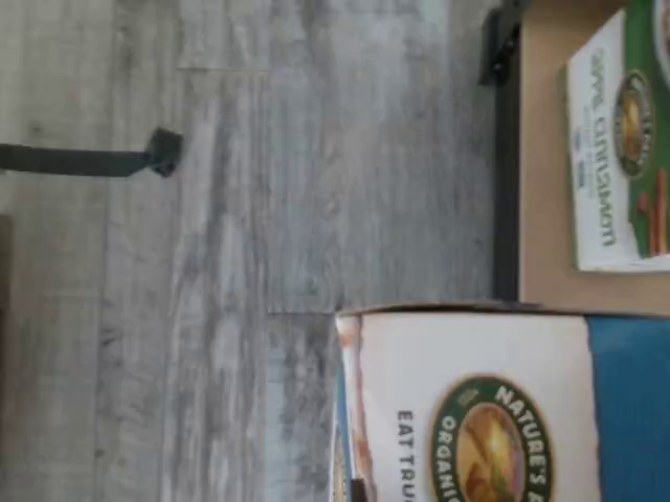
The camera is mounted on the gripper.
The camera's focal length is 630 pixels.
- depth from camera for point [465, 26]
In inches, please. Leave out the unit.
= 18.5
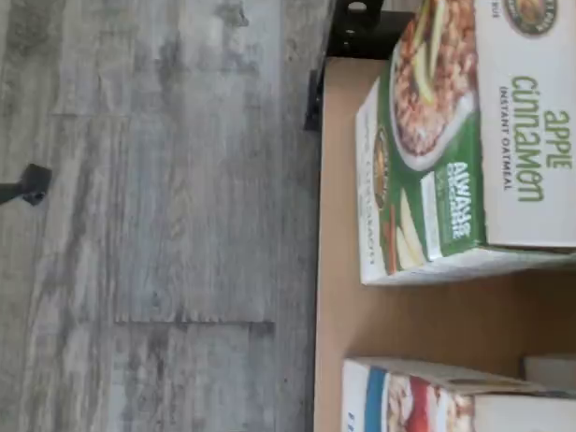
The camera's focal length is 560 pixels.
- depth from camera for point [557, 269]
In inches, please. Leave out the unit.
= 15.1
